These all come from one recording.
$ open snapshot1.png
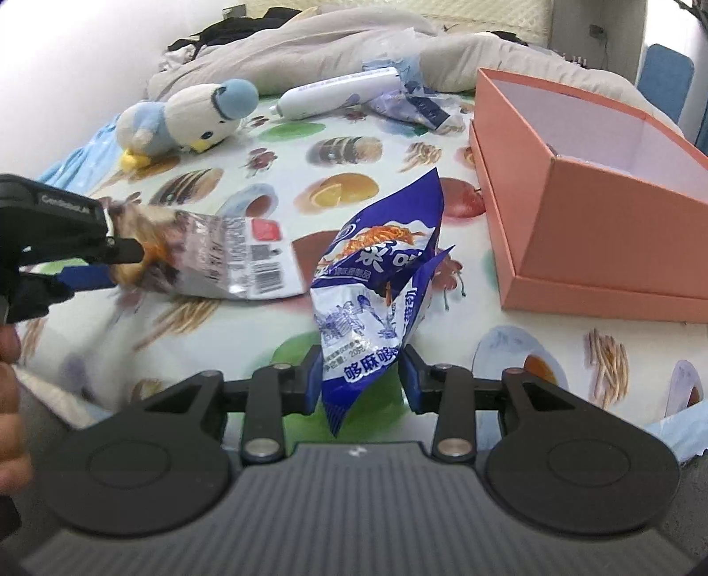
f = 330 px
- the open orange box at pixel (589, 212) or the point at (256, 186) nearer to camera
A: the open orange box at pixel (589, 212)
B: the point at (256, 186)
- A
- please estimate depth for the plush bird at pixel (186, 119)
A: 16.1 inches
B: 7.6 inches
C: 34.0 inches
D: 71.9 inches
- A
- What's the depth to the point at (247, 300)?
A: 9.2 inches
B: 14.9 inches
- A
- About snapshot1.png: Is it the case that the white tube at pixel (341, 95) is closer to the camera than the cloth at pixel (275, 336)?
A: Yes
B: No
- B
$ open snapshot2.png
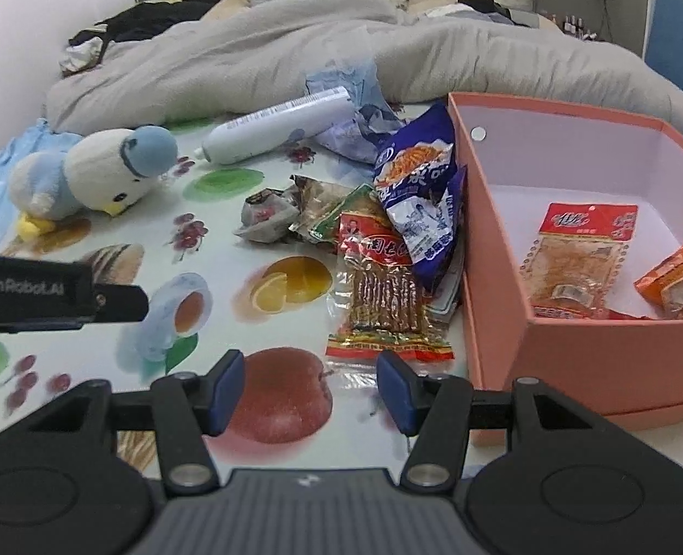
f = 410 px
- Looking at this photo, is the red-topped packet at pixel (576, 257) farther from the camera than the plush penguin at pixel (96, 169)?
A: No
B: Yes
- A
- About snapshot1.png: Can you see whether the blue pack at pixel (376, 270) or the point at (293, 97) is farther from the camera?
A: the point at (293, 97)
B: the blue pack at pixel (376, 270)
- A
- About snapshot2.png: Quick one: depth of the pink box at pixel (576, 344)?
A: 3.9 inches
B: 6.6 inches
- B
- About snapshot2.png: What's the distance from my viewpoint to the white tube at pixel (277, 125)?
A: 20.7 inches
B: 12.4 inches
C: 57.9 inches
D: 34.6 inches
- A
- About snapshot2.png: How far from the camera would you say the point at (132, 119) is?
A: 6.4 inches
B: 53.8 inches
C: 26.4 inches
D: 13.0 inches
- C
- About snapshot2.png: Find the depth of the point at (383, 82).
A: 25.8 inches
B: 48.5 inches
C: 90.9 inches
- A
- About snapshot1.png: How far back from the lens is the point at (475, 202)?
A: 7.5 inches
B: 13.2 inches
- B
